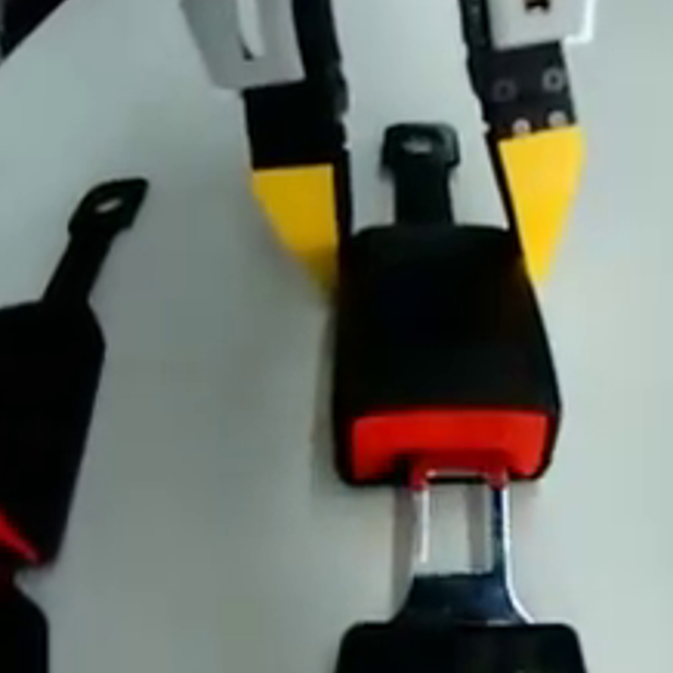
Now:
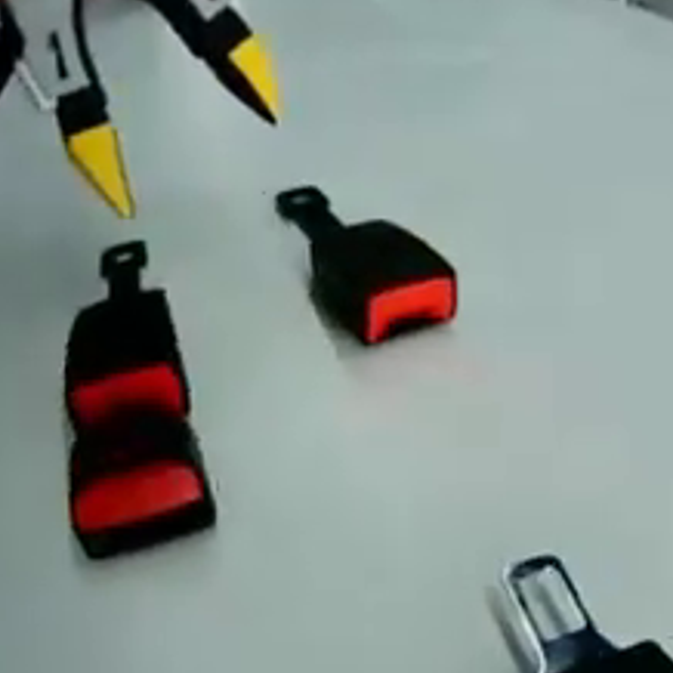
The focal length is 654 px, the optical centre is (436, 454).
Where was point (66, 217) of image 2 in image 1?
[92, 127]
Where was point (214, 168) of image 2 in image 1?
hidden
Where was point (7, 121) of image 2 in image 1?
out of view
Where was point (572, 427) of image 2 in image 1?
out of view
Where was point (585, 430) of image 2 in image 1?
out of view
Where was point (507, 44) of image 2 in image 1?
out of view
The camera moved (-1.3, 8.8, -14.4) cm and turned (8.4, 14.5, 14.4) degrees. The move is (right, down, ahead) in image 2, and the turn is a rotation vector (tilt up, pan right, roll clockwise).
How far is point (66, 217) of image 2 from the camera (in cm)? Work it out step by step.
Match in image 1: (92, 127)
Lens distortion: too large to triangulate
Depth ≈ 36.7 cm
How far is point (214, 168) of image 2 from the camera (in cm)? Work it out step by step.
Match in image 1: hidden, so can't triangulate
Depth ≈ 41.6 cm
